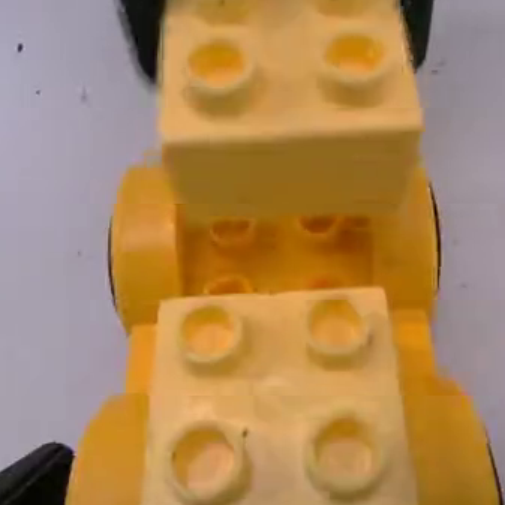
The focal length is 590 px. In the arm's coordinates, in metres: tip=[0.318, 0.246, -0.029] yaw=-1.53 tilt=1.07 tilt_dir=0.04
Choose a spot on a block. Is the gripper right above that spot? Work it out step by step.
Block: at (291, 116)
Going straight down, the gripper lands at: (311, 474)
Offset right in the image ≈ -0.002 m
Offset up in the image ≈ 0.029 m
Image right, in the arm's axes = (cos(yaw), sin(yaw)) = (cos(-1.53), sin(-1.53)) = (0.041, -0.999)
Image up, in the arm's axes = (-sin(yaw), cos(yaw)) = (0.999, 0.041)
Move = offset right · image right + offset up · image up = -0.002 · (0.041, -0.999) + 0.029 · (0.999, 0.041) = (0.029, 0.003) m
Goal = tip + move = (0.318, 0.246) + (0.029, 0.003) = (0.347, 0.249) m
Length of the move = √(0.029² + 0.003²) = 0.029 m
Lined up (within 0.02 m)? 0.029 ≥ 0.02, so no
